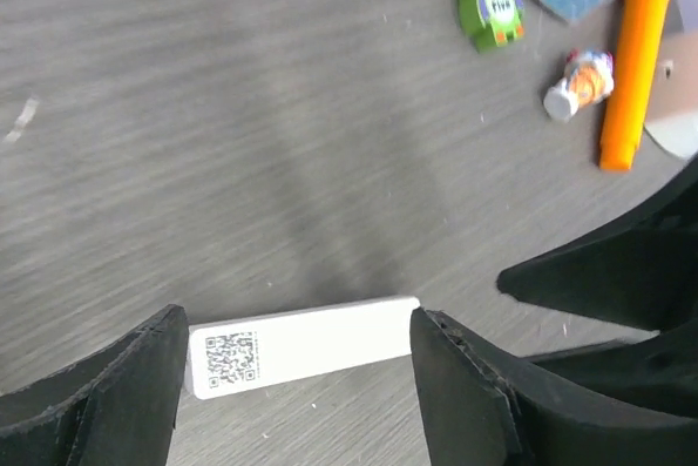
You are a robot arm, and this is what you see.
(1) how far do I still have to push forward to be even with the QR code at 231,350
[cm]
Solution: about 4.6 cm
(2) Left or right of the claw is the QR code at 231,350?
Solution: left
